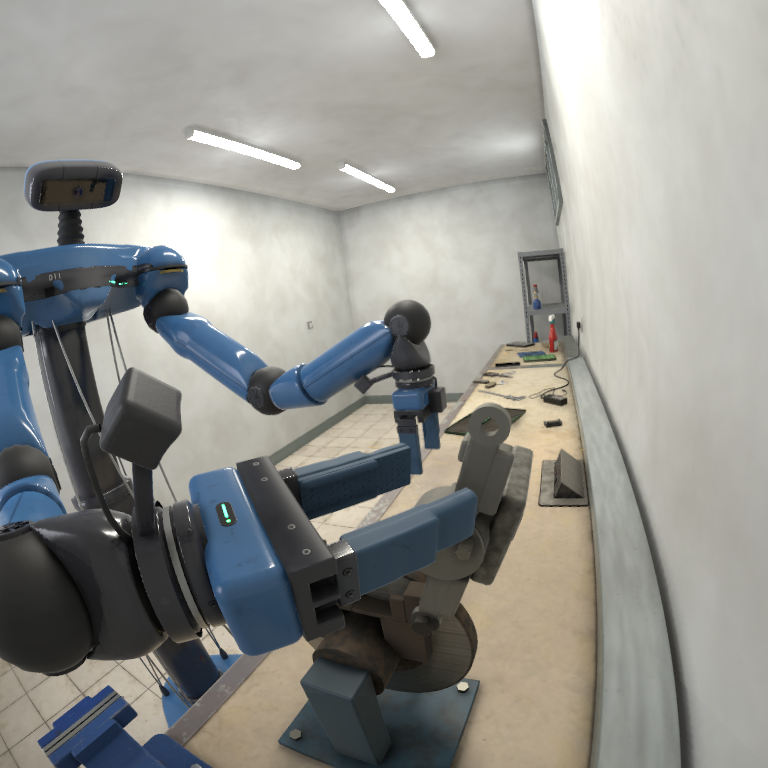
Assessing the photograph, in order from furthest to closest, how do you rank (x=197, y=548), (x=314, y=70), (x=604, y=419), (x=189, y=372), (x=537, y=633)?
(x=189, y=372) > (x=314, y=70) > (x=604, y=419) > (x=537, y=633) > (x=197, y=548)

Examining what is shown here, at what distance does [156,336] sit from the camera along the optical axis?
2558 millimetres

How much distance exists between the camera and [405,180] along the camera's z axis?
155.27 inches

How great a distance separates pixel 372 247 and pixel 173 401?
5153 millimetres

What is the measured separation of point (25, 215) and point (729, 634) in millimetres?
3083

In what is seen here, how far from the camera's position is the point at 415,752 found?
33.5 cm

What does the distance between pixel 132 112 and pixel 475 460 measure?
2.40 metres

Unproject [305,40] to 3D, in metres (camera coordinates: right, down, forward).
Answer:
(-0.356, -1.558, 1.303)

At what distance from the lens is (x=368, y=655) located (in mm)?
324

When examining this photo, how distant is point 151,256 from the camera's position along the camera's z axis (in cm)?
76.7

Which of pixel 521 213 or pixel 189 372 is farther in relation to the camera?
pixel 521 213

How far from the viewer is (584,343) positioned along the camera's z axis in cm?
216.7

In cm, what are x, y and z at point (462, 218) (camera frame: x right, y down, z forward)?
(94.1, -198.3, 441.8)

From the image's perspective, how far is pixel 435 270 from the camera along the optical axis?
4720mm

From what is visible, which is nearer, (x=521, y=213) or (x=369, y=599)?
(x=369, y=599)

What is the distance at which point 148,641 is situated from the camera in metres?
0.13

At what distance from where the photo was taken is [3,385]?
1.218ft

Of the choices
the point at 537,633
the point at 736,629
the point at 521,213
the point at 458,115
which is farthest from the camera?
the point at 521,213

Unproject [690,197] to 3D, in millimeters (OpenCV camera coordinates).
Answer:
(375, -228, 346)

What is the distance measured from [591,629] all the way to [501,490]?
480mm

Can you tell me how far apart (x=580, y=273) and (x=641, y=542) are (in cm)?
178.8

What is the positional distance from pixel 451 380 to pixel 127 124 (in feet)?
14.33

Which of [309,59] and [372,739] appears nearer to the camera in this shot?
[372,739]
